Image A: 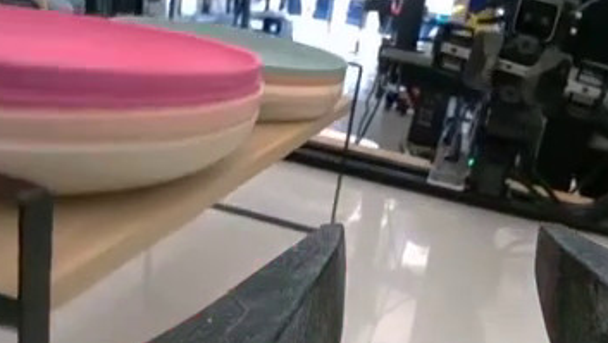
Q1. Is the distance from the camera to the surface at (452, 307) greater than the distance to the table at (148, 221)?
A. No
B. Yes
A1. B. Yes

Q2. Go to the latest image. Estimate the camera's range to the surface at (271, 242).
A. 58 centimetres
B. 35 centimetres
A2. A. 58 centimetres

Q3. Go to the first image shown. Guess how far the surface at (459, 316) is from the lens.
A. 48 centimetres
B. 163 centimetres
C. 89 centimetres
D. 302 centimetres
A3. A. 48 centimetres

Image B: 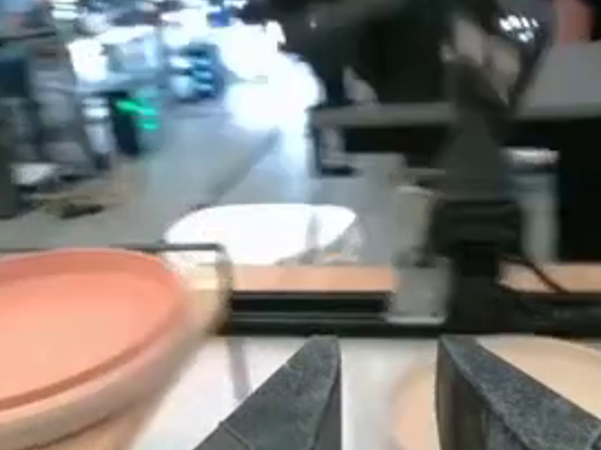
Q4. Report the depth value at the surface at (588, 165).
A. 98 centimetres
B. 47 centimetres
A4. A. 98 centimetres

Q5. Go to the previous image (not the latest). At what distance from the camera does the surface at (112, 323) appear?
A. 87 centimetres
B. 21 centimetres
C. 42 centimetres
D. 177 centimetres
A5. C. 42 centimetres

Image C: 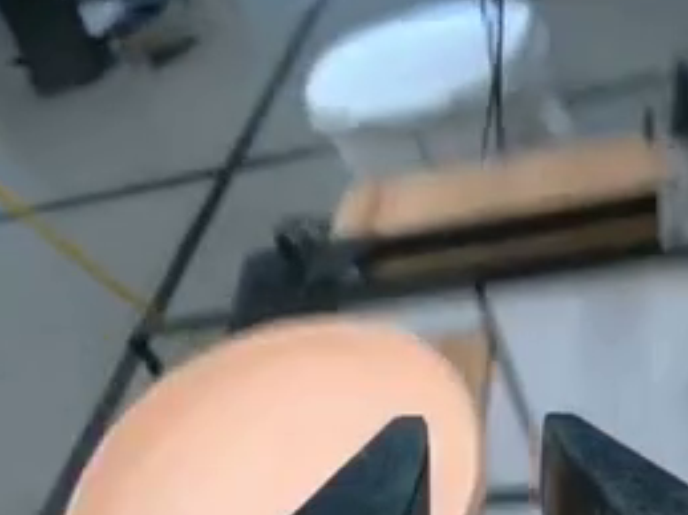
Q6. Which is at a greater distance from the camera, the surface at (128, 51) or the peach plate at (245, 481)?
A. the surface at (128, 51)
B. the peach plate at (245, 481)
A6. A. the surface at (128, 51)

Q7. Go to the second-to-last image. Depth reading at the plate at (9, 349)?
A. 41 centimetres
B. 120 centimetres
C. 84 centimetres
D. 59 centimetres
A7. A. 41 centimetres

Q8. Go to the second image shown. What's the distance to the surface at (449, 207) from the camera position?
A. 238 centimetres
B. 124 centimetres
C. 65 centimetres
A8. C. 65 centimetres

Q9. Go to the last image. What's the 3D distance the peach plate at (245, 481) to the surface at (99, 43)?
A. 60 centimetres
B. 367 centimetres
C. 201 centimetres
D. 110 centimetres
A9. B. 367 centimetres

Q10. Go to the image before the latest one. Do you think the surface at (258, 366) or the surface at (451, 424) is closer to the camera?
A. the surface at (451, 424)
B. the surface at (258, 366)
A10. A. the surface at (451, 424)

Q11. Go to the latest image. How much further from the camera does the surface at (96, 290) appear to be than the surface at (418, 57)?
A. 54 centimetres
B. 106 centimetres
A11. B. 106 centimetres

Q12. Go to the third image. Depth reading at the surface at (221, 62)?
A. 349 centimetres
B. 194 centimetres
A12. A. 349 centimetres

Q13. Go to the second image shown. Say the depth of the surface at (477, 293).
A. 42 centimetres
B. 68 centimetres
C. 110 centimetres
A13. B. 68 centimetres

